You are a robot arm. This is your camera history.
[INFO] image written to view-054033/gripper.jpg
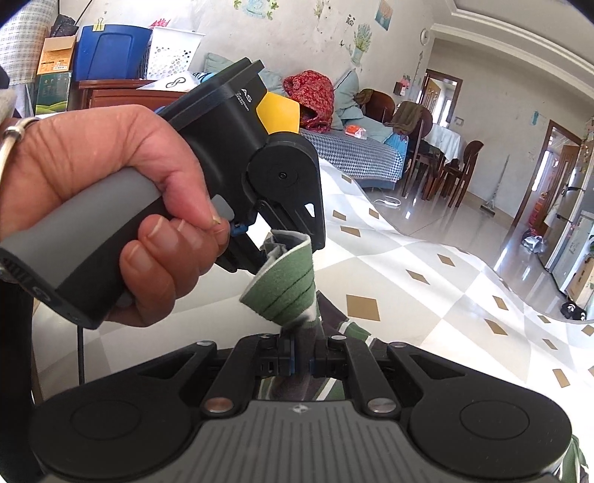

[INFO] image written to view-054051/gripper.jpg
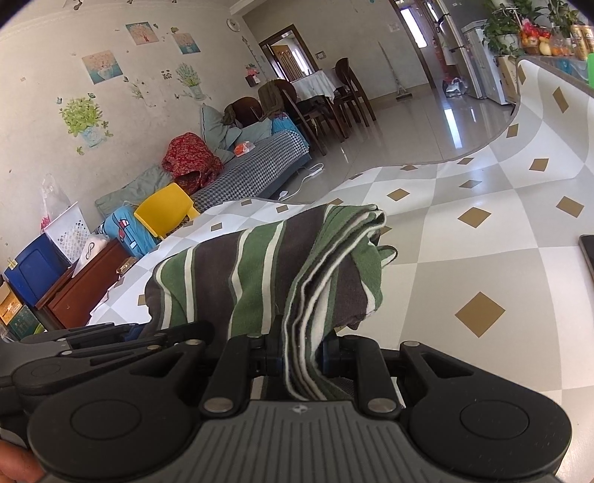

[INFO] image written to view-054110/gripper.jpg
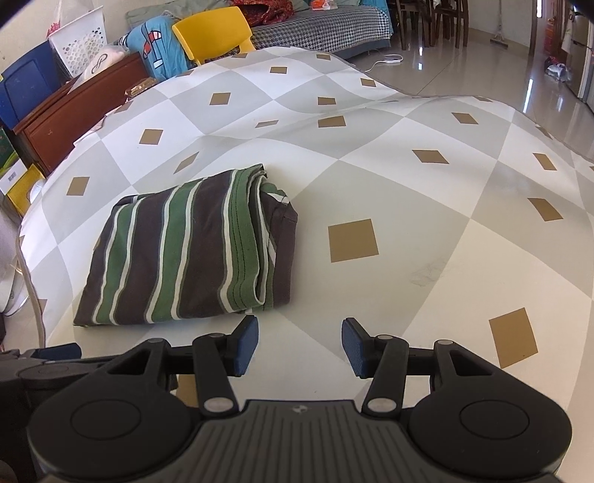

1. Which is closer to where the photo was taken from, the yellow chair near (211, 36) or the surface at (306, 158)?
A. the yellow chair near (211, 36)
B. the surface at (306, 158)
B
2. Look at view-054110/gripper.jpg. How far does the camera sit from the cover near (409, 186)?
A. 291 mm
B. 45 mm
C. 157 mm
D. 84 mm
A
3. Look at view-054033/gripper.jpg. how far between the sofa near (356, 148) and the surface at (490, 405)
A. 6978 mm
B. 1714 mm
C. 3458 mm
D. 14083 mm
B
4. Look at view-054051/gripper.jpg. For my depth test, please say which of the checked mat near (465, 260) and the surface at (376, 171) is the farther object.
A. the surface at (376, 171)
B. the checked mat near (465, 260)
A
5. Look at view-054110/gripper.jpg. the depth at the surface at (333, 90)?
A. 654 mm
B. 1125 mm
A
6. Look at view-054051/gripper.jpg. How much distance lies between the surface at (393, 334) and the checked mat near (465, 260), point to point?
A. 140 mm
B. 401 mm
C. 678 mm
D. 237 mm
A
